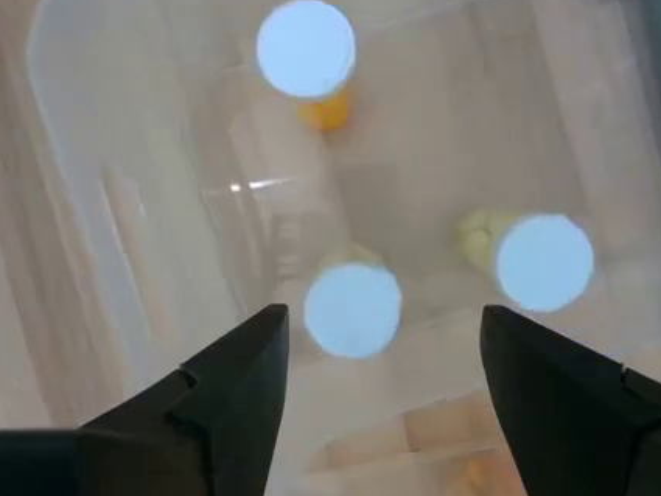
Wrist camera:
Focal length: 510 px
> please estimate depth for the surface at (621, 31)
7.3 inches.
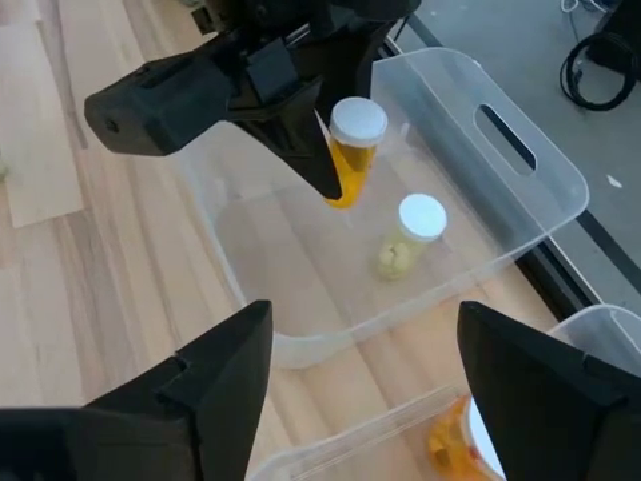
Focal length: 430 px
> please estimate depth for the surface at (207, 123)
5.8 inches.
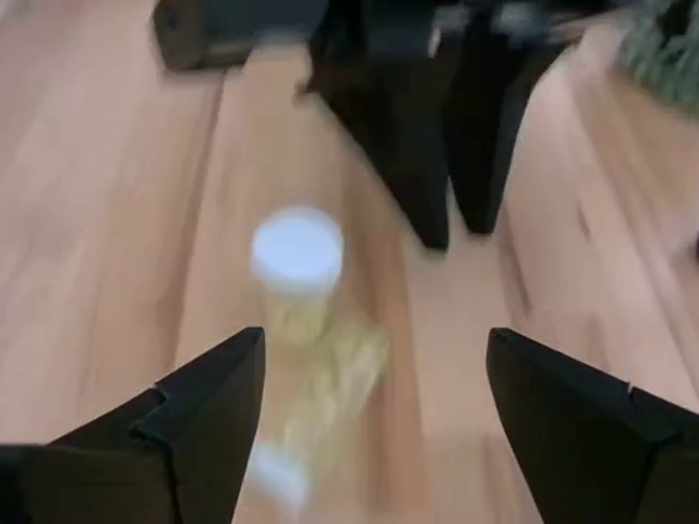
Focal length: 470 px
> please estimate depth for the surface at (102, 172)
8.7 inches.
